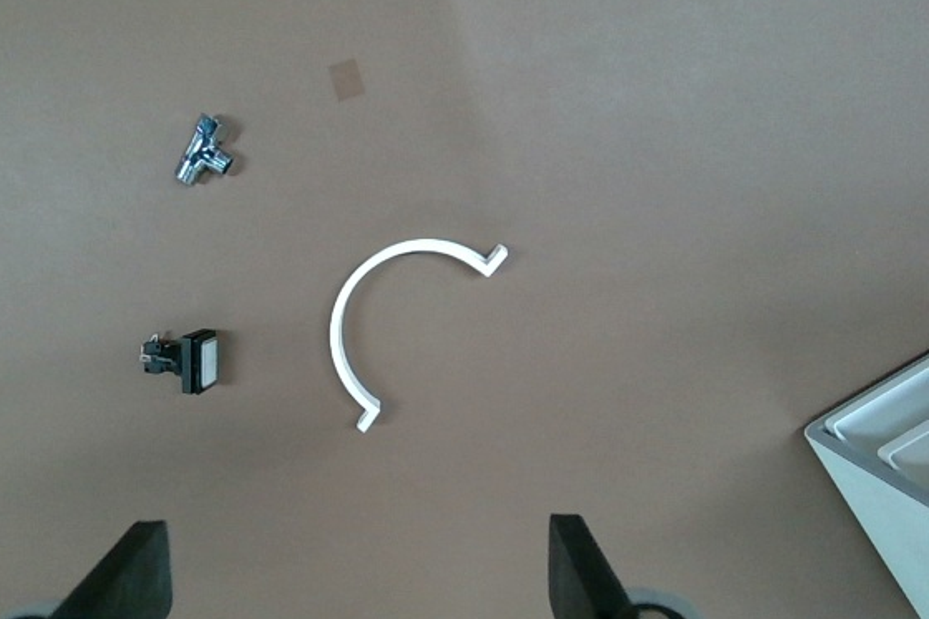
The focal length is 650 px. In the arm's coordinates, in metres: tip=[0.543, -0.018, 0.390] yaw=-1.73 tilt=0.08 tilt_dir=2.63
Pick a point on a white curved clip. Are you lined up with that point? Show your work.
White curved clip: pixel (485, 264)
Spot straight below the gripper: (404, 283)
Error right in the image ≈ 0.067 m
Error up in the image ≈ 0.018 m
Image right, in the arm's axes = (cos(yaw), sin(yaw)) = (cos(-1.73), sin(-1.73)) = (-0.159, -0.987)
Image up, in the arm's axes = (-sin(yaw), cos(yaw)) = (0.987, -0.159)
Move = error right × image right + error up × image up = 0.067 × (-0.159, -0.987) + 0.018 × (0.987, -0.159) = (0.007, -0.069) m
Target = tip + move = (0.543, -0.018) + (0.007, -0.069) = (0.550, -0.087) m
Length of the move = √(0.007² + (-0.069)²) = 0.069 m
Lined up (within 0.02 m)? 0.069 ≥ 0.02, so no
